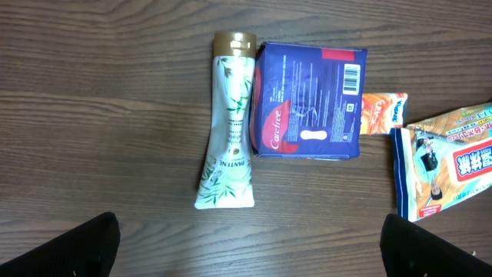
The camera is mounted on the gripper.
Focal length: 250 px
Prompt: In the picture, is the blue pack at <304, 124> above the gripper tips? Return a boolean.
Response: True

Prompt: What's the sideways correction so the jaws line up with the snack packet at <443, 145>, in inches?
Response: Right 10.2 inches

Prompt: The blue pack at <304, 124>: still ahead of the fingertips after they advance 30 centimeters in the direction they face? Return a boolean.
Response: False

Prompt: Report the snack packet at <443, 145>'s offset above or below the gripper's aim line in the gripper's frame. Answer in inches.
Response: Down 3.0 inches

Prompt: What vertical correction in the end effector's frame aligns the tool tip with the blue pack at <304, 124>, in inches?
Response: Down 1.3 inches

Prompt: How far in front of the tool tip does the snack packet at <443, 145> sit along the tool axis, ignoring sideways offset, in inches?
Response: Approx. 8.6 inches

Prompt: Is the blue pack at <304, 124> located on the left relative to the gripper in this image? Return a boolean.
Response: False

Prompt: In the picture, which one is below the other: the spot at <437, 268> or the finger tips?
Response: The spot at <437, 268>

